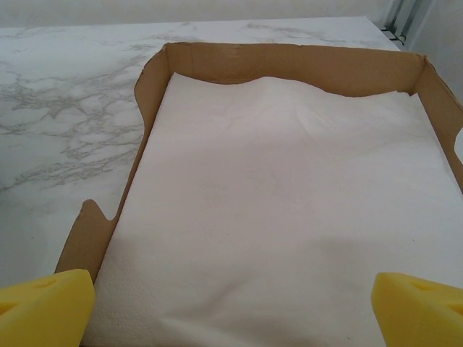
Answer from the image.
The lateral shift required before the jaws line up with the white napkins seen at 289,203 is 0.031 meters right.
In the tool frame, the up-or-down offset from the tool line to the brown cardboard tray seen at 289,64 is 0.058 meters up.
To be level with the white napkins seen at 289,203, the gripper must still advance 0.068 meters.
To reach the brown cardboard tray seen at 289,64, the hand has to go right.
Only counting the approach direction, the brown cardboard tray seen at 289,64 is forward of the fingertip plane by 0.172 meters.
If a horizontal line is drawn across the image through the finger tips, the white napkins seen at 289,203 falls above it.
